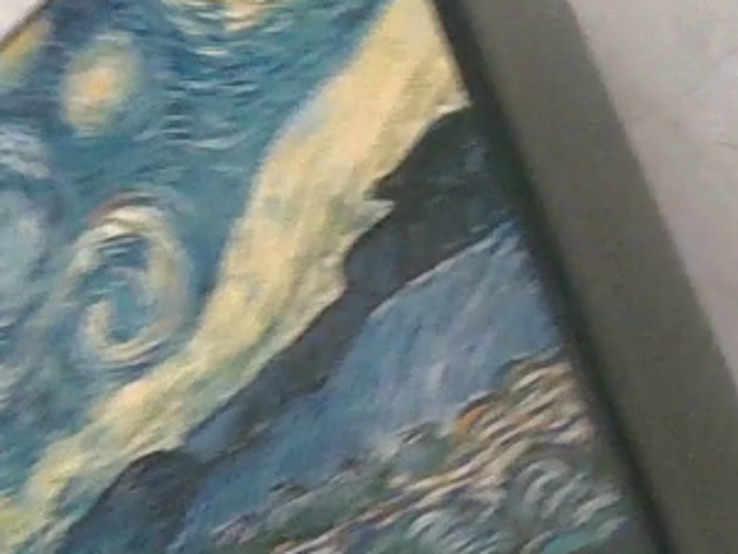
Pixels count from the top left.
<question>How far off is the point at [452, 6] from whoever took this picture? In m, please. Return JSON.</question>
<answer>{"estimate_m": 0.146}</answer>
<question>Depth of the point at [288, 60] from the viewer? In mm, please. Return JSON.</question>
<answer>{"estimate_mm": 162}</answer>
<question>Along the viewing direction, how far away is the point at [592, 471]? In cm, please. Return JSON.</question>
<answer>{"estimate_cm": 11.4}</answer>
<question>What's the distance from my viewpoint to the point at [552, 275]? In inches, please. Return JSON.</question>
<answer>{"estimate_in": 4.9}</answer>
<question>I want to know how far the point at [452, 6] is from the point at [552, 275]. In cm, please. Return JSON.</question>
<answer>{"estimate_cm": 4.7}</answer>
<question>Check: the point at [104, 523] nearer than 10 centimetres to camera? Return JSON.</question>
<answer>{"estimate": false}</answer>
